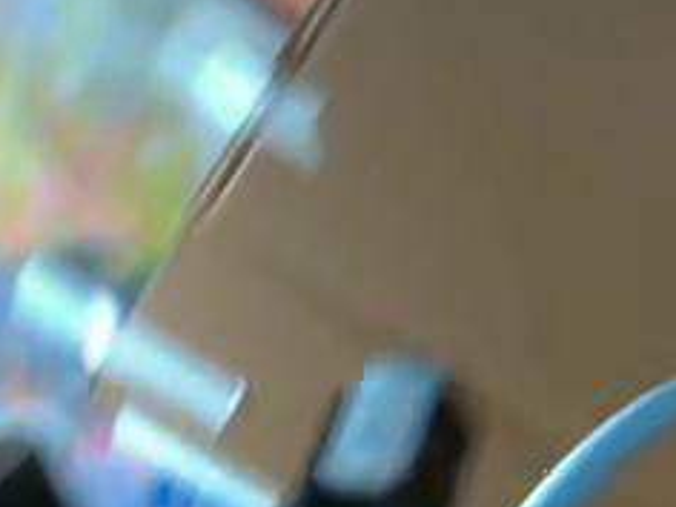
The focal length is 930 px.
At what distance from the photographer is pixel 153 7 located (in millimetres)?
806

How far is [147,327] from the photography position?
0.840 meters

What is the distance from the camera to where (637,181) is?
76.0cm

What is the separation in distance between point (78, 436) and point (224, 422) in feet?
0.473

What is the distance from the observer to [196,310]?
2.722 feet

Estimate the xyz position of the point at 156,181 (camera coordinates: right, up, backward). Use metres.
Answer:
(-0.159, 0.061, -0.828)

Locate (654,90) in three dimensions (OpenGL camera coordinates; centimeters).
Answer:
(25.1, 12.8, -74.4)

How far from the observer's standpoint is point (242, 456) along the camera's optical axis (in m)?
0.855

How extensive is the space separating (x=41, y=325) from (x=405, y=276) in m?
0.339

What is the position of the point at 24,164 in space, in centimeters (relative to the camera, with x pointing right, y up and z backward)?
(-27.7, 7.7, -83.8)

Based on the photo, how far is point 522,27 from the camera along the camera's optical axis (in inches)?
29.46

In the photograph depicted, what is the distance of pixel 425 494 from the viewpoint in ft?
0.847

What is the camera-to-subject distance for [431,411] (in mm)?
256

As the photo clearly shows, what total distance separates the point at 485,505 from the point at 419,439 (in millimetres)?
618

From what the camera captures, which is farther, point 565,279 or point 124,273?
point 124,273

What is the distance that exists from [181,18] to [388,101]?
190mm

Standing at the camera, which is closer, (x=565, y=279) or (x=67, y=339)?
(x=565, y=279)

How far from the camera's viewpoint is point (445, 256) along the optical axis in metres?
0.793

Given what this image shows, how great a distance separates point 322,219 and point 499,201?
150mm

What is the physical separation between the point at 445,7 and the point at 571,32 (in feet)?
0.331
